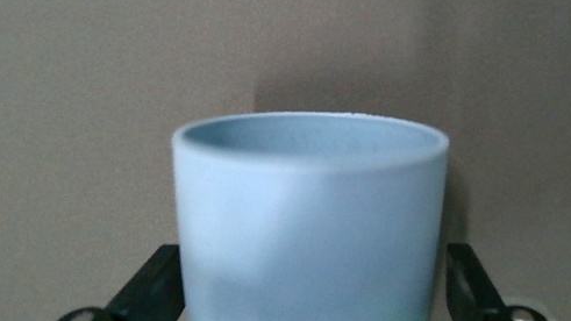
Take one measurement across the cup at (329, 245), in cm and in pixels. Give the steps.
Real size ≈ 7.5 cm
Edges: (179, 245), (436, 245)
Apparent size = 436 − 179 = 257 px
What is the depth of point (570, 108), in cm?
17.0
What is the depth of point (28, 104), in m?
0.177
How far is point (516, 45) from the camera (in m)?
0.172
